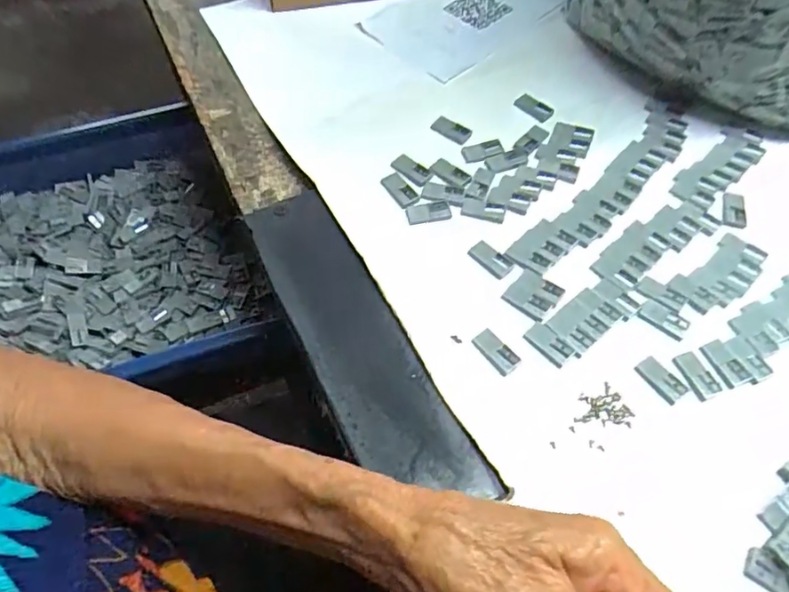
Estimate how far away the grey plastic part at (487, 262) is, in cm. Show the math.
Edges: (473, 246), (508, 273)
Actual size ≈ 2.8 cm
Size in pixels = √((508 − 473)² + (273 − 246)²) = 44 px
Focal length ≈ 560 px
Depth = focal length × actual size ÷ size in pixels = 560 × 2.8 ÷ 44 = 35.6 cm
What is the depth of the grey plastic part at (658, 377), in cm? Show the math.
Edges: (641, 361), (681, 398)
Actual size ≈ 3.0 cm
Size in pixels = √((681 − 641)² + (398 − 361)²) = 54 px
Depth = focal length × actual size ÷ size in pixels = 560 × 3.0 ÷ 54 = 31.1 cm
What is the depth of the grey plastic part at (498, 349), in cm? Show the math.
Edges: (478, 333), (513, 370)
Actual size ≈ 2.8 cm
Size in pixels = √((513 − 478)² + (370 − 333)²) = 51 px
Depth = focal length × actual size ÷ size in pixels = 560 × 2.8 ÷ 51 = 30.7 cm
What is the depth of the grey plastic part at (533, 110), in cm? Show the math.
Edges: (518, 97), (550, 118)
Actual size ≈ 2.8 cm
Size in pixels = √((550 − 518)² + (118 − 97)²) = 38 px
Depth = focal length × actual size ÷ size in pixels = 560 × 2.8 ÷ 38 = 41.3 cm
